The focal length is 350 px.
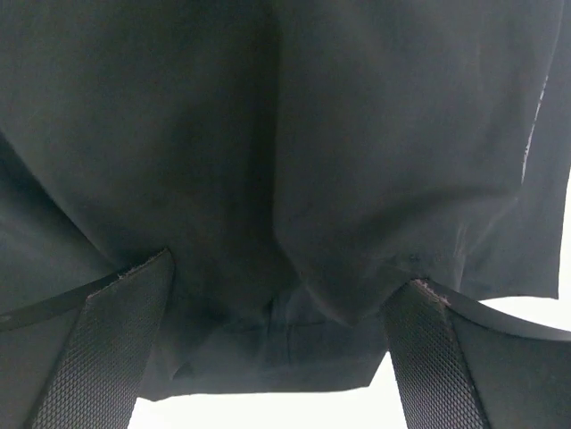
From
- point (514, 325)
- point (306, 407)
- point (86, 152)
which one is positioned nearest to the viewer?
point (514, 325)

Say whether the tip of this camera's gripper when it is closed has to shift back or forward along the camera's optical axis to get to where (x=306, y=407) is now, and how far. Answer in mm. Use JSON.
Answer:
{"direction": "forward", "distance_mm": 45}

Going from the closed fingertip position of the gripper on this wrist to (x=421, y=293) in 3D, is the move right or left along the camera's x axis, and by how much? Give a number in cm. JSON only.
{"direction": "right", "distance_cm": 4.6}

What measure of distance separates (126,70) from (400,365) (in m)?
0.136

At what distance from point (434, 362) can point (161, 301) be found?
104mm

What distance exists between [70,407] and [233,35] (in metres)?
0.118

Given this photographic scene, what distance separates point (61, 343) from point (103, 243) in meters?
0.062

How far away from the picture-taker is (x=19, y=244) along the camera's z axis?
133 millimetres

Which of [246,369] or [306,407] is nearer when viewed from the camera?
[246,369]

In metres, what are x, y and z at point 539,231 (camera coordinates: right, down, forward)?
(0.142, 0.007, 0.194)

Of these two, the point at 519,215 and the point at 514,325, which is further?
the point at 519,215

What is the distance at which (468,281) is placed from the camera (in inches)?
7.77

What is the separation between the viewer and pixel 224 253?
0.145 metres

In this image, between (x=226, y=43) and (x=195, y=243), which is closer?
(x=226, y=43)

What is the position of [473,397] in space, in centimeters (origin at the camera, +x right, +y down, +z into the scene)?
(4.0, 3.8, 7.3)

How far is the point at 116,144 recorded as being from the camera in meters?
0.121

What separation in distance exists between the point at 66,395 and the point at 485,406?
0.093 meters

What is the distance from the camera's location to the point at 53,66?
11.2 centimetres

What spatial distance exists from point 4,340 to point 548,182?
0.758ft

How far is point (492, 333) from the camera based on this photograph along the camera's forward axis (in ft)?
0.226

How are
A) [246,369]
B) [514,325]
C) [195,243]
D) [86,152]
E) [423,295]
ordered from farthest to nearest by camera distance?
[246,369] > [195,243] > [86,152] > [423,295] > [514,325]

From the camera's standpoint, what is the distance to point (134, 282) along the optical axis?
11.7 centimetres

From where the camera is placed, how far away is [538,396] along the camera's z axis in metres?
0.057

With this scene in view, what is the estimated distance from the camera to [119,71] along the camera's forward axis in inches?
4.55

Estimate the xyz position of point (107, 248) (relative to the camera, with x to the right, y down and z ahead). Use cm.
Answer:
(-7.0, 1.2, 13.6)

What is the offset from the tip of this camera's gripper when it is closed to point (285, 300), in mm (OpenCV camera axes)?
(6, 22, 15)

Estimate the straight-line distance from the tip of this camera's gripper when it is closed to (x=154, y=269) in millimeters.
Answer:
47
